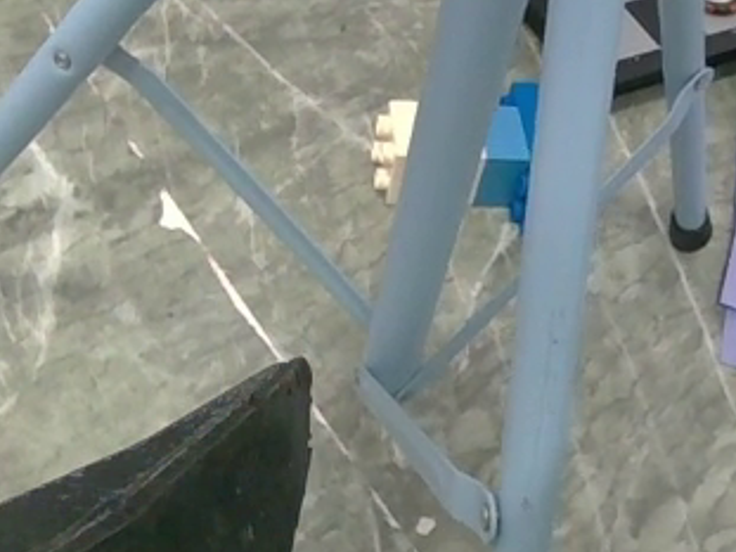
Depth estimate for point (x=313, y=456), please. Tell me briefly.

Roughly 375 millimeters from the viewpoint.

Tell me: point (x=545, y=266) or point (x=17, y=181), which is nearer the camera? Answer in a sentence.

Point (x=545, y=266) is in front.

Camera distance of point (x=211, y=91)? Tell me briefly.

477 millimeters.

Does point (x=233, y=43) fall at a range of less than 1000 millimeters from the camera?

Yep

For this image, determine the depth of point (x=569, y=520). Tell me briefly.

Looks like 370 millimeters.

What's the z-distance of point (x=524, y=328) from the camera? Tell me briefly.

Estimated at 200 millimeters.

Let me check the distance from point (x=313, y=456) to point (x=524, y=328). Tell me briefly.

Roughly 190 millimeters in a straight line.

